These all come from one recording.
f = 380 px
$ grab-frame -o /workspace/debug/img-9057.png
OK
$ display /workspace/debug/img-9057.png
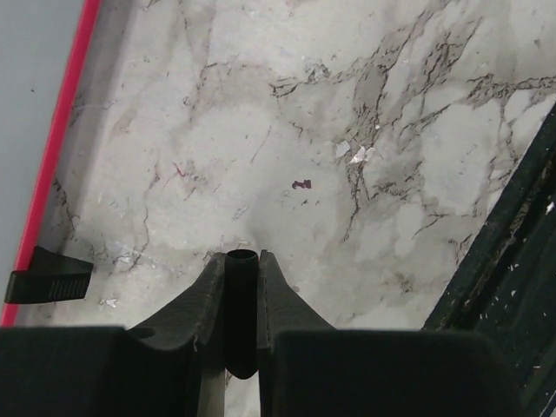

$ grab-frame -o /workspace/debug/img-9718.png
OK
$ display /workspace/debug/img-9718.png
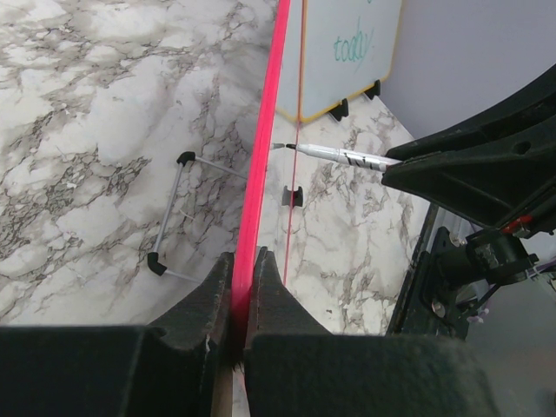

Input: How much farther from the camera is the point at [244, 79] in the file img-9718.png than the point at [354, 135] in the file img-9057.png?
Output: 38.7cm
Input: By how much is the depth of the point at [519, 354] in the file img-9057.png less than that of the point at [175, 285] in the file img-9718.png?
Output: 16.3cm
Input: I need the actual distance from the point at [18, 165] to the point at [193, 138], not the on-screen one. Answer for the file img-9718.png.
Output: 19.3cm
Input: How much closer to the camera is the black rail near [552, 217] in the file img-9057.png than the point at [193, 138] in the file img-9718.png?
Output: 26.3cm
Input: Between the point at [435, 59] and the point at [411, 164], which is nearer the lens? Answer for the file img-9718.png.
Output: the point at [411, 164]
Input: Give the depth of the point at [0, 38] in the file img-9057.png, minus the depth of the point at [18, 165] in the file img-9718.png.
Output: -21.0cm
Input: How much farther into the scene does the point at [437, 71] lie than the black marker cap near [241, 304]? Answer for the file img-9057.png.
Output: 6.8cm
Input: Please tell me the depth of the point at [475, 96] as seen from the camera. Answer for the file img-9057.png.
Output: 19.0cm
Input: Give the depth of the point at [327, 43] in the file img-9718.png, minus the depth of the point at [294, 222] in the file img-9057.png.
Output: 37.3cm
